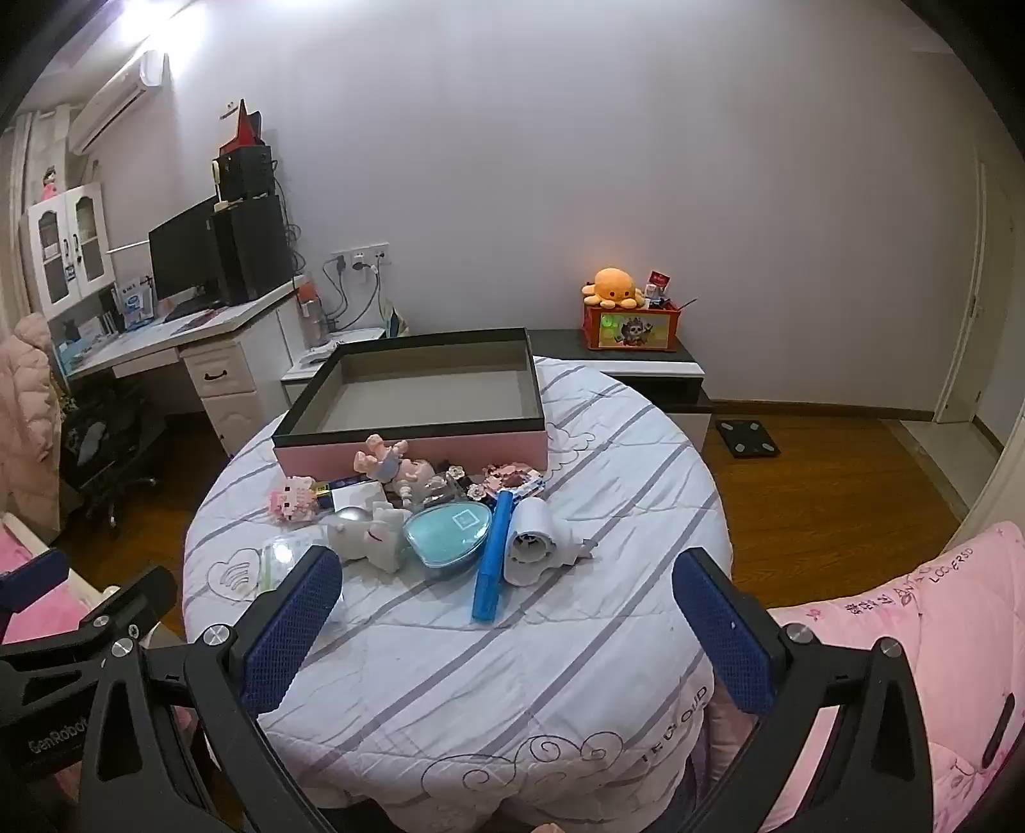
<question>With y measured upward from the image's bottom edge, which of the orange plush or the blue tube comes first when sorting by y descending?</question>
<answer>the orange plush</answer>
<question>In a depth map from this camera where larger values mean farther, would the orange plush have a larger value than the white roll?</question>
<answer>yes</answer>
<question>Which of the orange plush or the white roll sits with a smaller gap to the image's upper border?</question>
<answer>the orange plush</answer>
